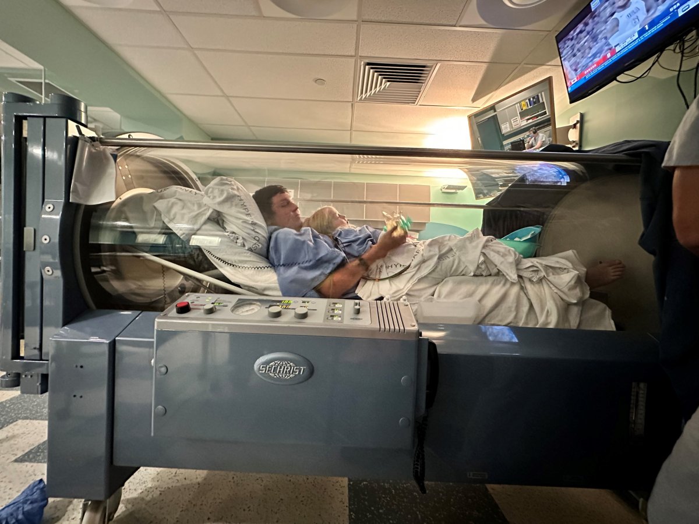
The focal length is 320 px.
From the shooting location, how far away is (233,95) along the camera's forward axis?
3.46 metres

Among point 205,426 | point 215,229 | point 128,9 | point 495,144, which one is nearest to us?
point 205,426

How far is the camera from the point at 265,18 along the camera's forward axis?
89.4 inches

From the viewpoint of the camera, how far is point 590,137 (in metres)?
2.51

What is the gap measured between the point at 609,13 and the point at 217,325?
244 centimetres

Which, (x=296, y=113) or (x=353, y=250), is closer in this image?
(x=353, y=250)

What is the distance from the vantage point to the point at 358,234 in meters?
1.15

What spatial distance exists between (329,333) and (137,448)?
25.7 inches

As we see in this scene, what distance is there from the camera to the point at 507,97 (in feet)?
9.97

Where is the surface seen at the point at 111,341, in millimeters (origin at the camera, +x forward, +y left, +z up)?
(850, 636, -213)

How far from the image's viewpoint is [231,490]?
3.76ft

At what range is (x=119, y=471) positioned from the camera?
925 mm

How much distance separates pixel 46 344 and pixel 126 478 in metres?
0.46

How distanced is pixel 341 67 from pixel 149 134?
1.93 m

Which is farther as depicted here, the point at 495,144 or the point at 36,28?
the point at 495,144

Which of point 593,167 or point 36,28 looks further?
point 36,28

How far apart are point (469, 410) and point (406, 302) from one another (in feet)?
1.08

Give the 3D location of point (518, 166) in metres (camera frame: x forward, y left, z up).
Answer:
(1.21, -0.64, 0.36)

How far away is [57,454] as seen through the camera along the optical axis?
2.85ft

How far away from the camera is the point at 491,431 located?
0.85m

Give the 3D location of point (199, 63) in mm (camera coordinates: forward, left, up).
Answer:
(2875, 1357, 1794)

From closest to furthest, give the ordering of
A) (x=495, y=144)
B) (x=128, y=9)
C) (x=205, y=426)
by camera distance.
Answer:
(x=205, y=426) < (x=128, y=9) < (x=495, y=144)

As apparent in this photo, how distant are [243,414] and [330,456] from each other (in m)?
0.26
